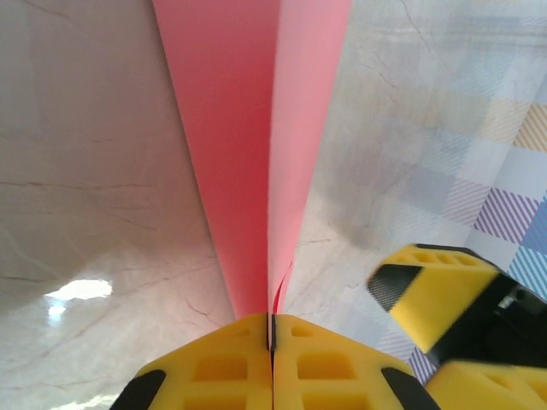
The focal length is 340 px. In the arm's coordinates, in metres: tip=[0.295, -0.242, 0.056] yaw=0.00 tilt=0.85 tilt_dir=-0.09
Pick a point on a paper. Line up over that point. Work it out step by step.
Paper: pixel (256, 128)
Where the gripper would land: (186, 272)
Offset right in the picture ≈ 0.027 m
Offset up in the picture ≈ 0.045 m
Picture right, in the arm's axes = (cos(yaw), sin(yaw)) = (cos(0.00), sin(0.00)) = (1.000, 0.000)
Picture up, in the arm's axes = (-sin(yaw), cos(yaw)) = (0.000, 1.000)
Move = offset right × picture right + offset up × picture up = 0.027 × (1.000, 0.000) + 0.045 × (0.000, 1.000) = (0.027, 0.045) m
New position = tip + move = (0.295, -0.242) + (0.027, 0.045) = (0.322, -0.197) m
Length of the move = √(0.027² + 0.045²) = 0.052 m
Lined up to begin with (within 0.02 m)? 0.052 ≥ 0.02, so no
